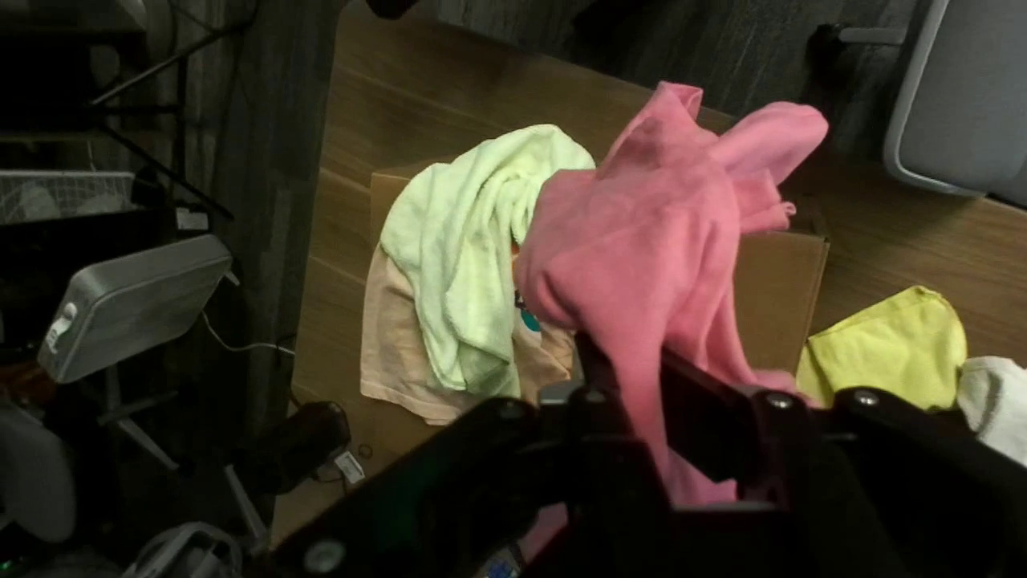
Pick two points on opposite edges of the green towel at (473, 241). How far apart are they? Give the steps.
Real size ≈ 24.6 cm
Edge pixels: (432, 368), (509, 133)
Size in pixels = √((509 - 432)² + (368 - 133)²) = 247 px
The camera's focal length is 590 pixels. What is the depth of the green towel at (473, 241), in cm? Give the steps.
Distance = focal length × real size / size in pixels = 590 × 24.6 / 247 = 58.8 cm
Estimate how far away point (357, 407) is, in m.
1.16
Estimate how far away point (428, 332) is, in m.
0.60
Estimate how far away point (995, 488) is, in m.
0.10
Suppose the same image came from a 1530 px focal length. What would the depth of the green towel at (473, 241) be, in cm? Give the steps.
Distance = focal length × real size / size in pixels = 1530 × 24.6 / 247 = 152.4 cm
